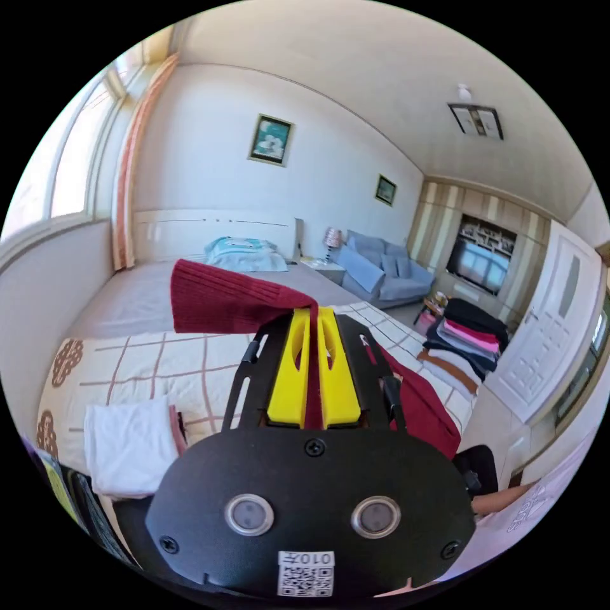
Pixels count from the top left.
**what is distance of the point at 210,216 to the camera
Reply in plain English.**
5.9 ft.

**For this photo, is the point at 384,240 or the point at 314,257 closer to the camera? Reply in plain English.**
The point at 314,257.

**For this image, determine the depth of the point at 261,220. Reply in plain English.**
Roughly 6.9 ft from the viewpoint.

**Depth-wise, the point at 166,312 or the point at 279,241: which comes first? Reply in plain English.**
The point at 166,312 is nearer.

